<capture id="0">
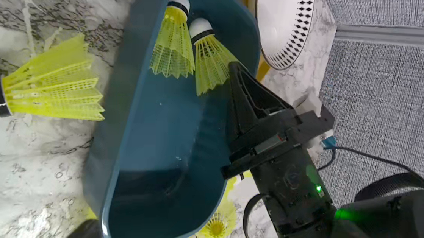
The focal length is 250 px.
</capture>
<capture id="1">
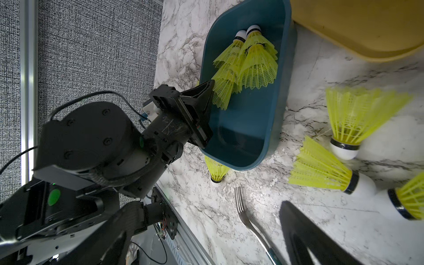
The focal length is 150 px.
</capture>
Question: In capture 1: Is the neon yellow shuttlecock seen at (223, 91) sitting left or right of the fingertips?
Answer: Right

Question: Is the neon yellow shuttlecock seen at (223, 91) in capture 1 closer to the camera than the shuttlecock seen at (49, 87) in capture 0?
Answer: No

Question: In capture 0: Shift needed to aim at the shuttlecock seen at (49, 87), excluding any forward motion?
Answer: 0.106 m left and 0.013 m up

